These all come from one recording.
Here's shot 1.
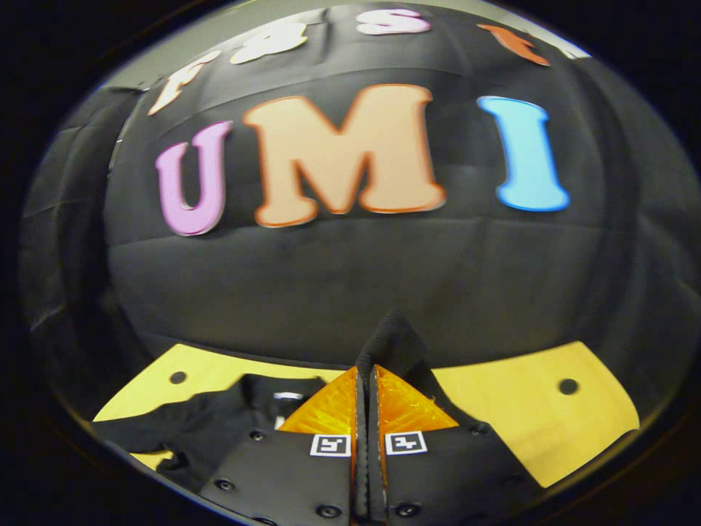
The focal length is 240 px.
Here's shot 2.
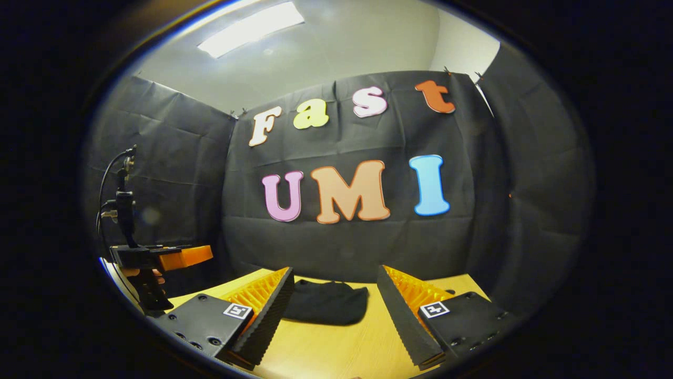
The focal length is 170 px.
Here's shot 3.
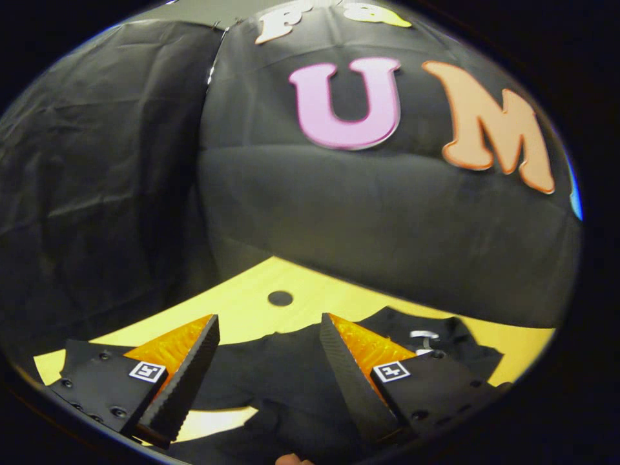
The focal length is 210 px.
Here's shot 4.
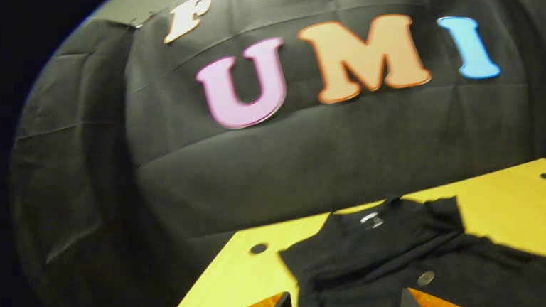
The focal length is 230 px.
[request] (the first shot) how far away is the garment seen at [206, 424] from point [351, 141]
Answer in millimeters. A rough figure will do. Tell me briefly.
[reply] approx 668 millimeters
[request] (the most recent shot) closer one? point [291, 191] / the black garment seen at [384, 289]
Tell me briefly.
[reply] Closer: the black garment seen at [384, 289]
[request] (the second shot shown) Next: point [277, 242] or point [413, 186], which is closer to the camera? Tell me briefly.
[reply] point [413, 186]
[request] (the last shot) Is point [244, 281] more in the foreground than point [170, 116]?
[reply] Yep.
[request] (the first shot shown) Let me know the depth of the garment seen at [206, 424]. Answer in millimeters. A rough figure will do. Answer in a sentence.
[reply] I'd say 273 millimeters.
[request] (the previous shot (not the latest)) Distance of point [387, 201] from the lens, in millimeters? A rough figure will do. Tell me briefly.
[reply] 417 millimeters or so.
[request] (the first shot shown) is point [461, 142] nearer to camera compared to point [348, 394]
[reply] Nope.
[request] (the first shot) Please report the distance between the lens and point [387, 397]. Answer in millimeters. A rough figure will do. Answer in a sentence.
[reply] I'd estimate 96 millimeters.
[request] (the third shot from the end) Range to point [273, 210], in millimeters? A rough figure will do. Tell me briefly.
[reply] Around 899 millimeters.
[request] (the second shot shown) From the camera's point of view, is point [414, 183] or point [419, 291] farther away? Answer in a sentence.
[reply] Point [414, 183] is deeper.
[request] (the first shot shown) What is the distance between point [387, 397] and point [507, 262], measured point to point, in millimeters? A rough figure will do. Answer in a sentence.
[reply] It's about 495 millimeters.
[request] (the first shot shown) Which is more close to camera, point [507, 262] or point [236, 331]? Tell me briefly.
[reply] Closer: point [507, 262]
